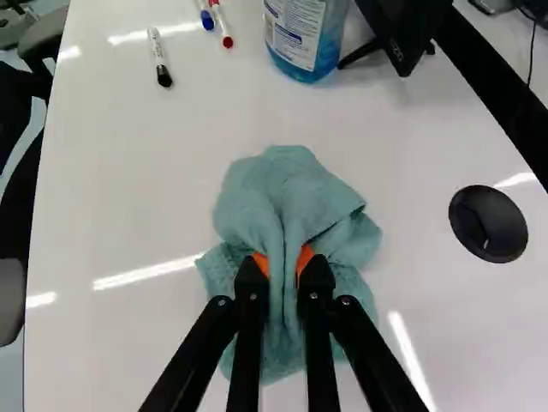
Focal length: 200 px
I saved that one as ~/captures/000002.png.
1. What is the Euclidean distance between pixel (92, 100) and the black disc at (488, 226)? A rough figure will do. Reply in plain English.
It's about 53 cm.
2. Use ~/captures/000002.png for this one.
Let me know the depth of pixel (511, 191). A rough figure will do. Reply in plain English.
24 cm.
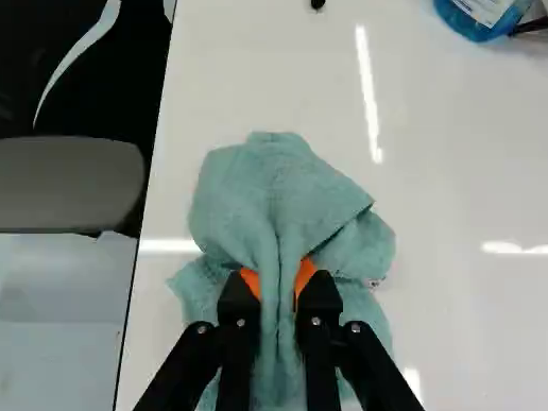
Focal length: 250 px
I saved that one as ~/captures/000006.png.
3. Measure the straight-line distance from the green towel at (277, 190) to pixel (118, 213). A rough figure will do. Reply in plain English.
It's about 15 cm.
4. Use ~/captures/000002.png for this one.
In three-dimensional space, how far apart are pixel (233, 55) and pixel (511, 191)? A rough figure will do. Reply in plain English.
About 42 cm, straight-line.
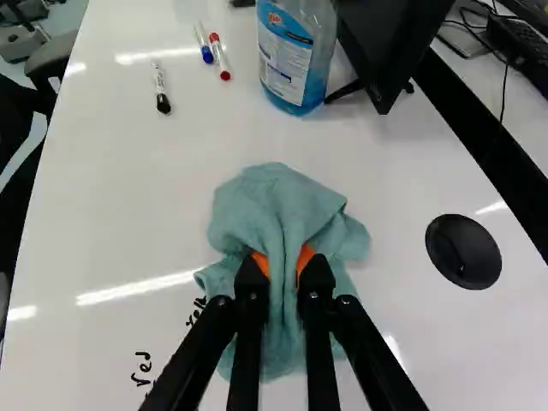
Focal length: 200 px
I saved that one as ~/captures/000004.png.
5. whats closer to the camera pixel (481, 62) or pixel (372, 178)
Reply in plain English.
It looks like pixel (372, 178) is nearer.
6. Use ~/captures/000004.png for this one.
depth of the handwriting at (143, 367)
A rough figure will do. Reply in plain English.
It's 19 cm away.
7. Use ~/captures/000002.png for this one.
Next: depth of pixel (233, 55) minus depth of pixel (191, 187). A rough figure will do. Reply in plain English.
Roughly 7 cm farther from the camera.
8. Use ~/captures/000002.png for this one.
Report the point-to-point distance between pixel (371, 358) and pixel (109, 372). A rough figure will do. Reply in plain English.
The distance is about 23 cm.
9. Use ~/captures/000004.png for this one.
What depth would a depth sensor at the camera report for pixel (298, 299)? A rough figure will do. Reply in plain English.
About 13 cm from the camera.
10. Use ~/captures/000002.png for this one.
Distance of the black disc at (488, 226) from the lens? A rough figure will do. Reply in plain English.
The black disc at (488, 226) sits about 22 cm away.
